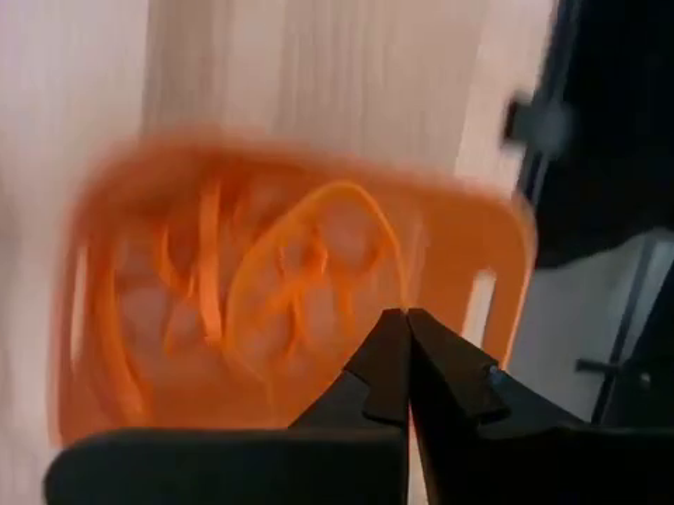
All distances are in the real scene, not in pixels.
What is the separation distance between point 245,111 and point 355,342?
113 millimetres

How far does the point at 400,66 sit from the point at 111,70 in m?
0.112

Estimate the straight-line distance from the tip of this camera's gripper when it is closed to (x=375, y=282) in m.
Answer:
0.105

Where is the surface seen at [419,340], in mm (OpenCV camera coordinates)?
(15, 16, 83)

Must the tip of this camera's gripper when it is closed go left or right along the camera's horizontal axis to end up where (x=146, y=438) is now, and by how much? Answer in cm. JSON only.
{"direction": "left", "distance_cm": 3.0}

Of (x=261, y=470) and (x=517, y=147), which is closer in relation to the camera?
(x=261, y=470)

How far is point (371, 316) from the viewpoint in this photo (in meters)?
0.216

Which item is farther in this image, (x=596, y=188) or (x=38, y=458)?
(x=596, y=188)

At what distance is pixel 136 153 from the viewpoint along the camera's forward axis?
160mm

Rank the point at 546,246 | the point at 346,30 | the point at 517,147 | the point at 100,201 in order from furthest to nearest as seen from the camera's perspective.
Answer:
the point at 546,246 → the point at 517,147 → the point at 346,30 → the point at 100,201

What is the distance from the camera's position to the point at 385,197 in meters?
0.199

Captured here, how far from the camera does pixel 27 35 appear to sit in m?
0.141

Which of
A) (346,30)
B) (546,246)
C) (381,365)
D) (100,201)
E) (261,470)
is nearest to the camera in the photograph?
(261,470)

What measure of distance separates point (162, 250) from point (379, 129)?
0.336 ft

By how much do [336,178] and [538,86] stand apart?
128 mm

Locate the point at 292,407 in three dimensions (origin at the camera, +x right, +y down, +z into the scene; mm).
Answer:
(-18, 66, 193)

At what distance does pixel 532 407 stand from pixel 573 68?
23.6 centimetres

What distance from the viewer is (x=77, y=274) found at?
0.520ft

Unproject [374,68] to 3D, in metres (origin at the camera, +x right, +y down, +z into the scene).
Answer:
(0.016, -0.077, 0.191)

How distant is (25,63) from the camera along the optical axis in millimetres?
142

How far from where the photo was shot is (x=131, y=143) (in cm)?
15.9

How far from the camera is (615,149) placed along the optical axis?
26.7 cm

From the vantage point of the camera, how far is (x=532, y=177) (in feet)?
0.793

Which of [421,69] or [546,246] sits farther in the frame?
[546,246]

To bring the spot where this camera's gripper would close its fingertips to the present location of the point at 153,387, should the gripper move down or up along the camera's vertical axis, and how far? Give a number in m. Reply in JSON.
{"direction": "down", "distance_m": 0.032}

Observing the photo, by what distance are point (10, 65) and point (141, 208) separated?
55mm

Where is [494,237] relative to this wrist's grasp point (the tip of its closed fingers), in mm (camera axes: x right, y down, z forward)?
(47, -26, 69)
